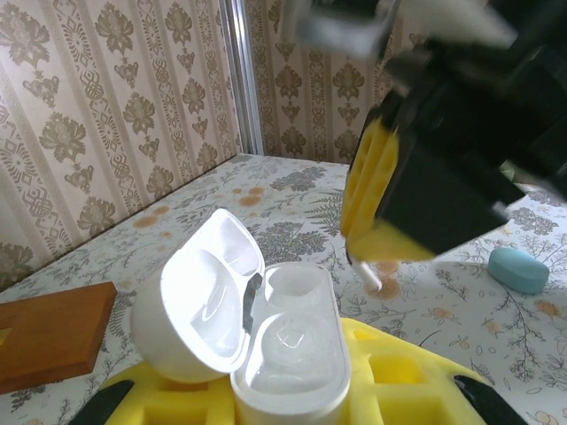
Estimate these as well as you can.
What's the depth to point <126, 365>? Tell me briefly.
I'd say 13 inches.
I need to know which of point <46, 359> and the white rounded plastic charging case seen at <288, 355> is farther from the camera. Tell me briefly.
Point <46, 359> is further.
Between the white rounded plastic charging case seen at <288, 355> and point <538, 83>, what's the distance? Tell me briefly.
That's roughly 4 inches.
